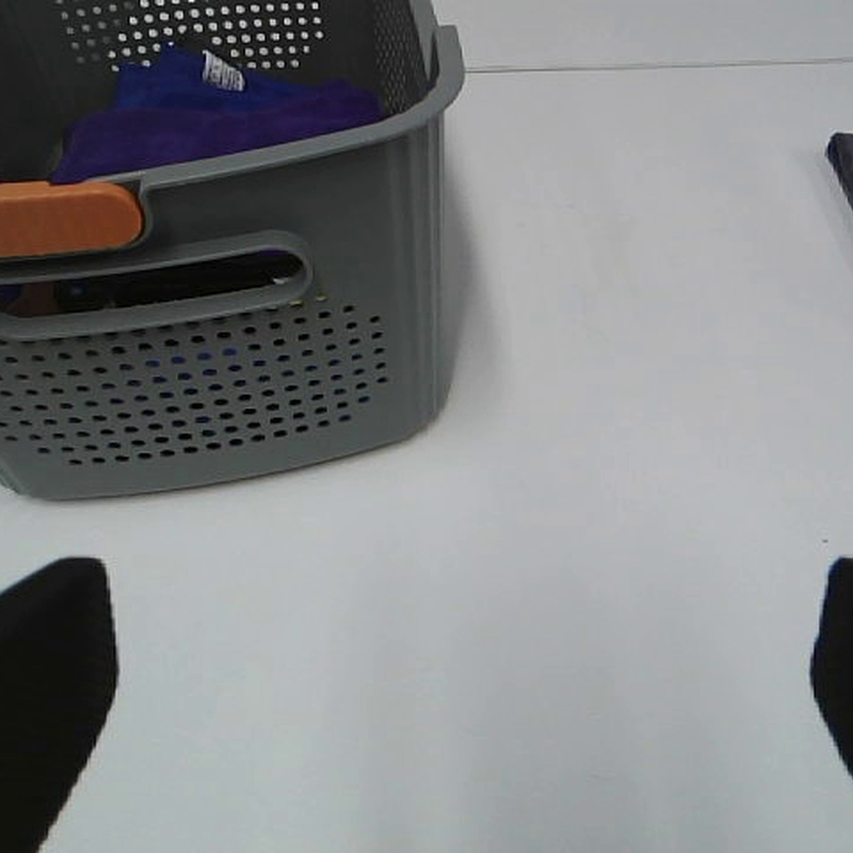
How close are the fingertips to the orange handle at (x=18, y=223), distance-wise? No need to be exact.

Around 23 cm.

